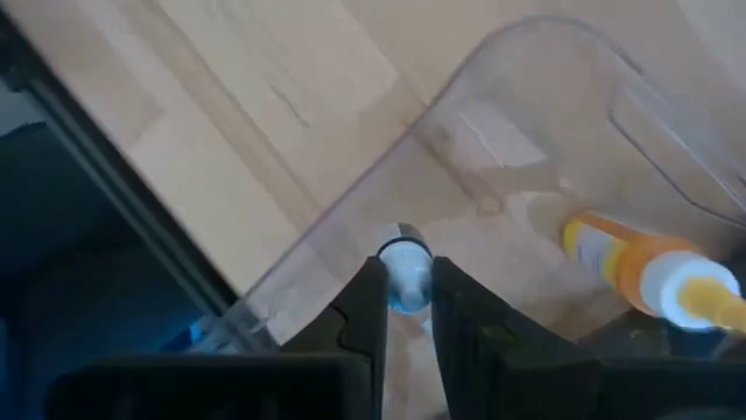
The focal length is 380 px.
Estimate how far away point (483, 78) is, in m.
0.231
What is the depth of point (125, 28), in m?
0.255
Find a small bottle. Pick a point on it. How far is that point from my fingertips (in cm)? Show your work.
Where the fingertips would meet: pixel (408, 273), depth ≈ 10.9 cm
Small bottle: pixel (674, 284), depth ≈ 14.3 cm
Forward = object depth − fingertip depth = 14.3 − 10.9 = 3.4 cm
Right of the fingertips ≈ 10.5 cm
Down from the fingertips ≈ 1.0 cm
Distance = √(forward² + right² + down²) = √(3.4² + 10.5² + 1.0²) = 11.1 cm
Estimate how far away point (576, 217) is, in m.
0.231
